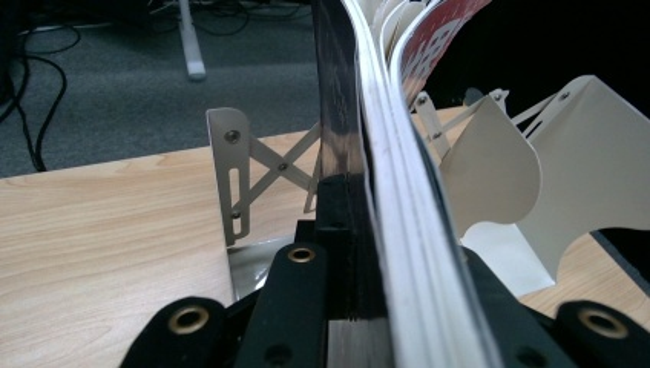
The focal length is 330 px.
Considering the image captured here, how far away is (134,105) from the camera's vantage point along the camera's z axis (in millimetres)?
1269

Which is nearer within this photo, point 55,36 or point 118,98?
point 118,98

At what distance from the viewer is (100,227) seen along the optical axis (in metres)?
0.308

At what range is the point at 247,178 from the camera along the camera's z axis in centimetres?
24.4

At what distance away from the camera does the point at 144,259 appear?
29.9 cm

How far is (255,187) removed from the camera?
263 millimetres

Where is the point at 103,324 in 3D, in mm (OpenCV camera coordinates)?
(-177, 111, 263)

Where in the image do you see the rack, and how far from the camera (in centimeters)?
[537,190], 25.3 centimeters

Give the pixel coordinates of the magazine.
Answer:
(399, 200)

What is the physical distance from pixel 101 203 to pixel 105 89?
4.019 feet

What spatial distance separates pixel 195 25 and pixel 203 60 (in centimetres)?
30.4

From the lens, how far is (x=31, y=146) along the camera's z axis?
1.074 metres

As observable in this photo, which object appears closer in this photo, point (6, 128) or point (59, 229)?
point (59, 229)

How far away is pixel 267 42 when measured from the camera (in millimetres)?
1689

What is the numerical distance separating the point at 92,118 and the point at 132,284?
1176mm

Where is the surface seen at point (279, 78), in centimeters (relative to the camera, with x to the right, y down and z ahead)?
(-20.8, -48.4, 152.5)

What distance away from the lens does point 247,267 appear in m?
0.309

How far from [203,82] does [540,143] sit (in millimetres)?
1362

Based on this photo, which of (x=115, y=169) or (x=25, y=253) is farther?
(x=115, y=169)
